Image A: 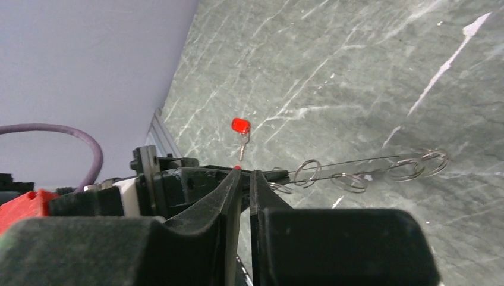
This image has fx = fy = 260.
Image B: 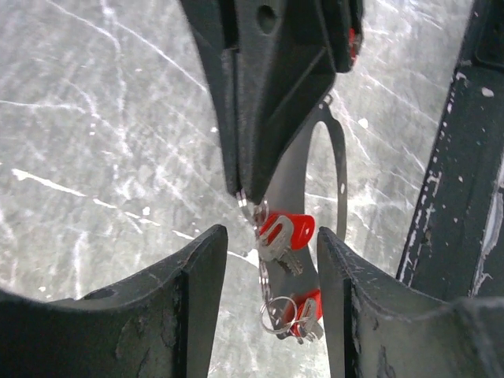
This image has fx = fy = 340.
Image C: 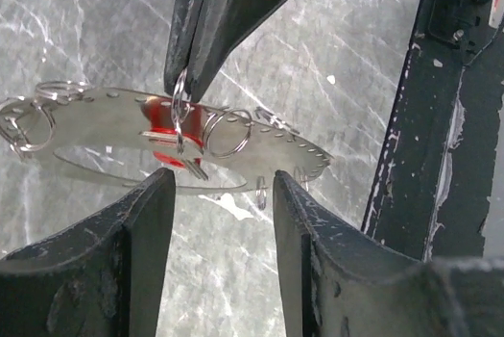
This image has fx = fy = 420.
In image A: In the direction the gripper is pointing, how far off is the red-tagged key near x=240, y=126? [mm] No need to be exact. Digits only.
221
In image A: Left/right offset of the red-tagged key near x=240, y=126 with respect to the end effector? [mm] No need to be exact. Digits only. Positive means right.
-22
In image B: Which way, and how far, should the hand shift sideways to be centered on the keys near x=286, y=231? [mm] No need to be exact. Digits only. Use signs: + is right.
7
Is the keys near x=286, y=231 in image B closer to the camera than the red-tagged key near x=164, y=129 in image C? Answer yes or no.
no
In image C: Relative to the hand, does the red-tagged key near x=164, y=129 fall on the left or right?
left
